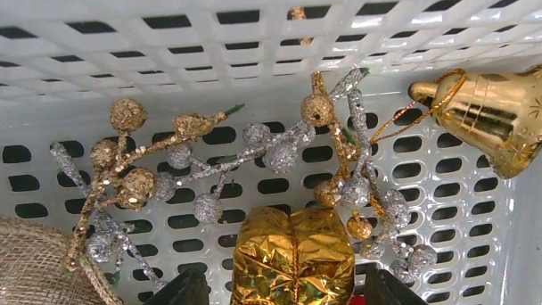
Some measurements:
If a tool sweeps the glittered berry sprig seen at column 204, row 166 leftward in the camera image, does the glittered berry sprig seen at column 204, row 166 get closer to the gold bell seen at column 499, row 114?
No.
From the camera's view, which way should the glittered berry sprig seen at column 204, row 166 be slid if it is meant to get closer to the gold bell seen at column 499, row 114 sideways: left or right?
Right.
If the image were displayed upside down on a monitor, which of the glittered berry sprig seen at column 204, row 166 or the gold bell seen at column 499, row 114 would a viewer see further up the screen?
The glittered berry sprig.
